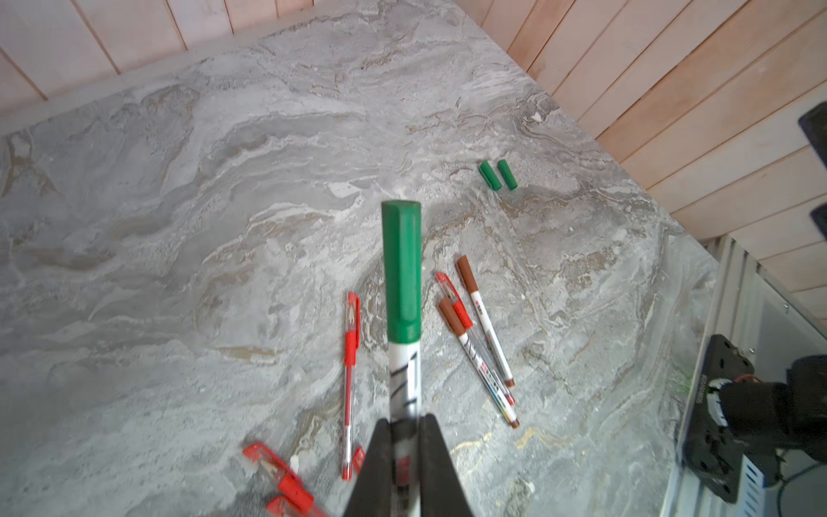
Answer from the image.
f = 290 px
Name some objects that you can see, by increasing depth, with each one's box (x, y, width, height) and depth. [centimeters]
1. green marker cap: [381, 200, 41, 144]; 7.0 cm
2. red pen: [243, 442, 83, 75]; 22.0 cm
3. red pen: [342, 292, 19, 188]; 27.1 cm
4. brown marker: [438, 298, 81, 131]; 29.4 cm
5. red pen: [436, 272, 80, 134]; 31.7 cm
6. brown marker: [456, 255, 59, 133]; 33.1 cm
7. green marker cap: [479, 160, 23, 31]; 38.8 cm

